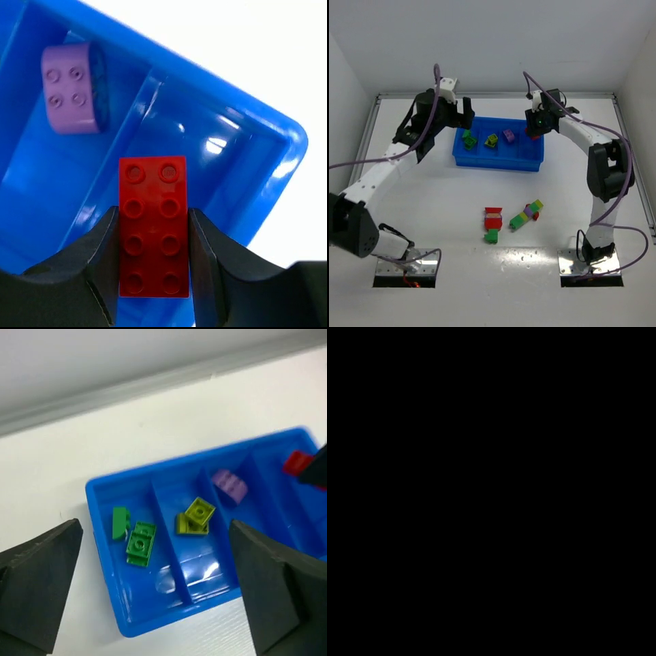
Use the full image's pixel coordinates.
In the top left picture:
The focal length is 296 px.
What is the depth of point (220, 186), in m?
0.227
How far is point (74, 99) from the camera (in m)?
0.190
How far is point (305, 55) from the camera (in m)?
0.212
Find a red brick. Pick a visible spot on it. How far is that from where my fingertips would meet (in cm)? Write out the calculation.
Where the fingertips would meet: at (154, 212), depth ≈ 14.9 cm
Red brick: at (155, 189), depth ≈ 13.1 cm
Ahead = object depth - fingertip depth = 13.1 - 14.9 = -1.8 cm
Right of the fingertips ≈ 0.1 cm
Down from the fingertips ≈ -1.3 cm
Straight-line distance = √(ahead² + right² + down²) = √((-1.8)² + 0.1² + (-1.3)²) = 2.2 cm
